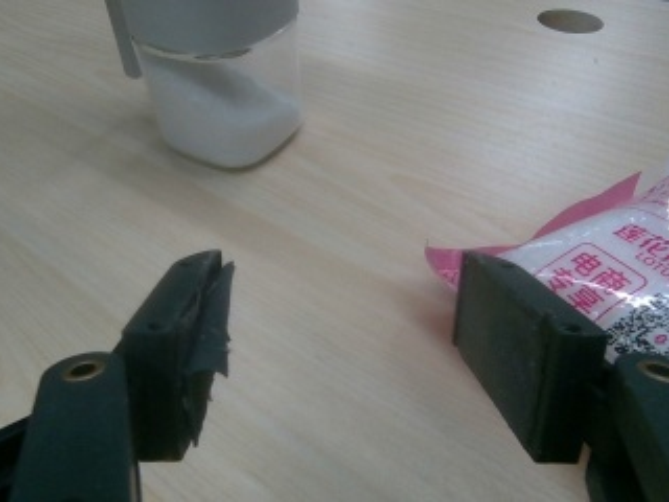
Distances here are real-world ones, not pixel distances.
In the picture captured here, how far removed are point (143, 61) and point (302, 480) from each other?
20.4 centimetres

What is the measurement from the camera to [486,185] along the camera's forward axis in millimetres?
245

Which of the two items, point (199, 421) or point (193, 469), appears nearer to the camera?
point (199, 421)

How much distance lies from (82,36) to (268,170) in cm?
26.1

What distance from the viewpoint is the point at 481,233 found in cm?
22.1

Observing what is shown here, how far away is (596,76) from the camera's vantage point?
0.324m

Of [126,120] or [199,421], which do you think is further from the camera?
[126,120]

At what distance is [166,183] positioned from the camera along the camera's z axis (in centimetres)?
24.4

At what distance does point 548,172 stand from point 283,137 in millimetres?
146

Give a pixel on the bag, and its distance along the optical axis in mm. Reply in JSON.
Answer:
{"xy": [634, 266], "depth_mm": 149}

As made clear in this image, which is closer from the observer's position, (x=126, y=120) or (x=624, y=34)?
(x=126, y=120)

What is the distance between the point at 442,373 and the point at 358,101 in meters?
0.196

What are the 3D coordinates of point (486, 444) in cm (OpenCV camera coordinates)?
(5.0, 6.4, 15.5)

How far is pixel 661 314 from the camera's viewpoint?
13.7 cm

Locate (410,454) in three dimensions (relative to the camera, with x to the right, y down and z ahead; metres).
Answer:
(0.025, 0.067, 0.152)

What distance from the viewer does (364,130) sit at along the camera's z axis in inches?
10.97

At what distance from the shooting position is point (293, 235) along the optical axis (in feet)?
0.717

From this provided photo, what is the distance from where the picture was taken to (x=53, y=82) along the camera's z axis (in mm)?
322
